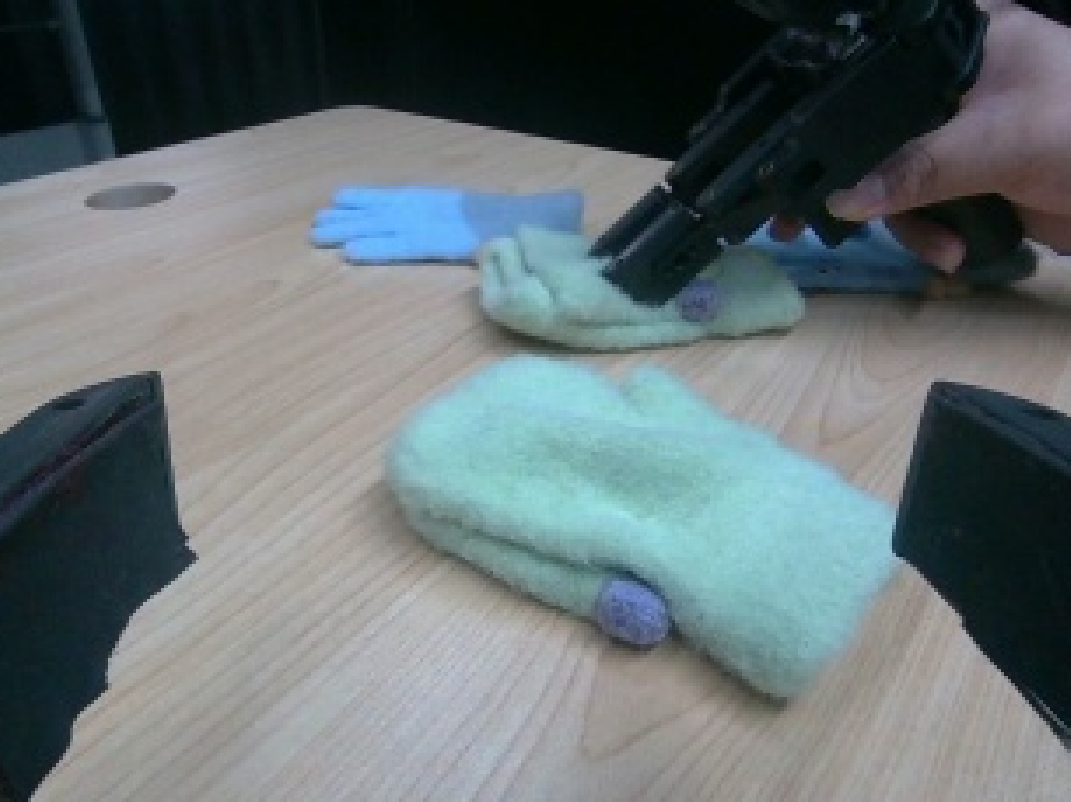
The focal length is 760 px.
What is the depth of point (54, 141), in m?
1.52
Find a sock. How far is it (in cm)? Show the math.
Location: (582, 478)
Edge pixels: (436, 404), (859, 615)
Size in the image = sqrt((859 - 436)^2 + (615 - 404)^2) = 473 px
True size ≈ 10.4 cm
Distance from the camera = focal length * true size / size in the image = 760 * 10.4 / 473 = 16.7 cm
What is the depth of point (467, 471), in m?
0.18
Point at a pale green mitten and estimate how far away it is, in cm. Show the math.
Location: (551, 299)
Edge pixels: (481, 280), (802, 312)
Size in the image = sqrt((802 - 481)^2 + (312 - 280)^2) = 323 px
True size ≈ 11.8 cm
Distance from the camera = focal length * true size / size in the image = 760 * 11.8 / 323 = 27.8 cm
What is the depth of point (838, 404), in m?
0.24
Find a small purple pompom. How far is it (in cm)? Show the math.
Location: (631, 618)
Edge pixels: (601, 602), (670, 625)
Size in the image = sqrt((670 - 601)^2 + (625 - 602)^2) = 73 px
True size ≈ 1.5 cm
Distance from the camera = focal length * true size / size in the image = 760 * 1.5 / 73 = 15.6 cm
